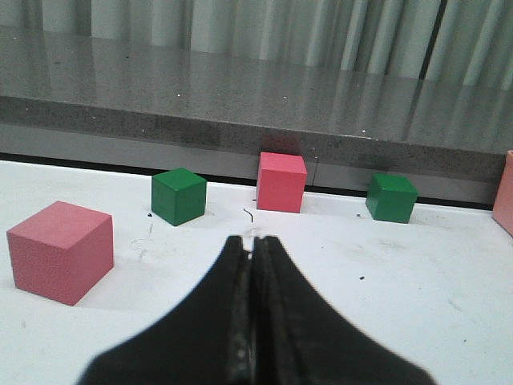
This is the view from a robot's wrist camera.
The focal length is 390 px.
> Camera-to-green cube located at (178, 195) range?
~44.9 centimetres
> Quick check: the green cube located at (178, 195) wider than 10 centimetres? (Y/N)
N
